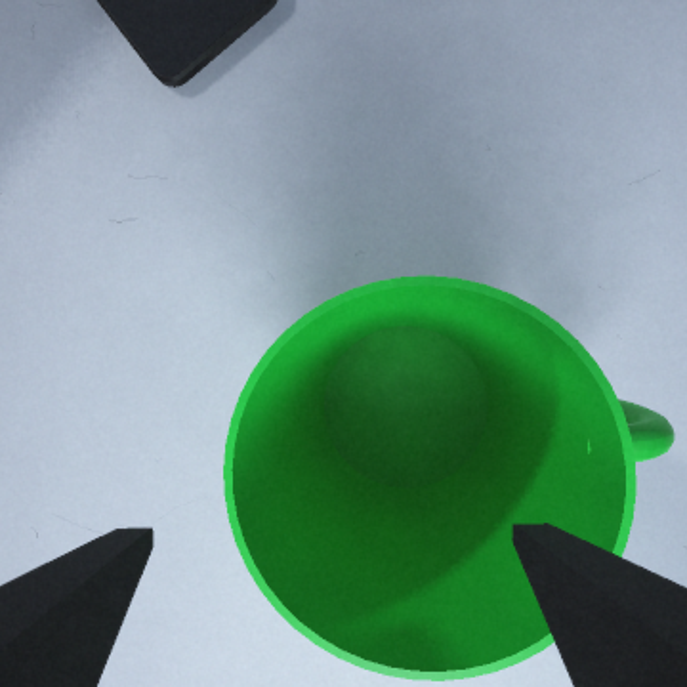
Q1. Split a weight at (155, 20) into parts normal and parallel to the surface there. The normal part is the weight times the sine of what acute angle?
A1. About 90°

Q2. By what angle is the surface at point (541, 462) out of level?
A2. About 86°

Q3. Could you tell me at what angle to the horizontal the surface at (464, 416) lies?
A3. About 0°

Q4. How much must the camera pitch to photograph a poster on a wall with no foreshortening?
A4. About 85°

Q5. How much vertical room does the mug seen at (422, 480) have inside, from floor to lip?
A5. About 4.7 inches

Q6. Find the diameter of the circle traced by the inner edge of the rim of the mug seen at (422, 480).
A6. About 3.6 inches

